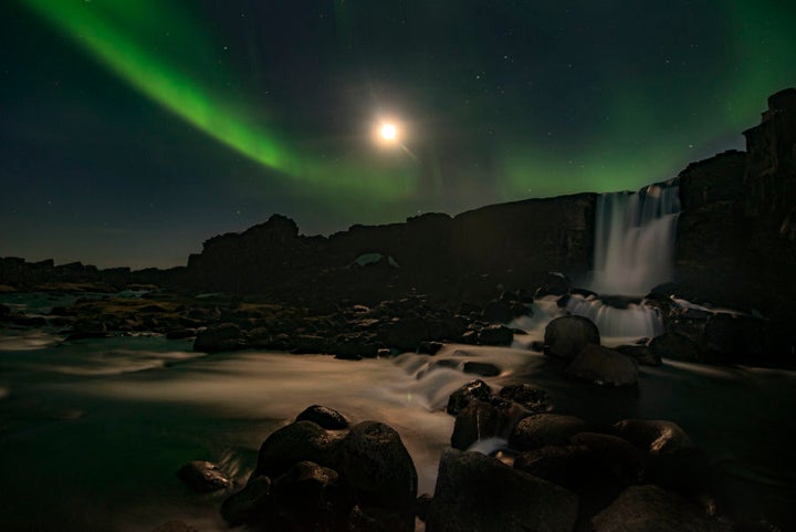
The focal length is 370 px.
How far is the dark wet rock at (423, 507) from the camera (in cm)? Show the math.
Endpoints: (426, 493), (421, 521)
Real span ≈ 34.1 cm
Apparent span = sqrt((426 - 421)^2 + (521 - 493)^2) = 28 px
Depth = focal length * real span / apparent span = 370 * 34.1 / 28 = 450.6 cm
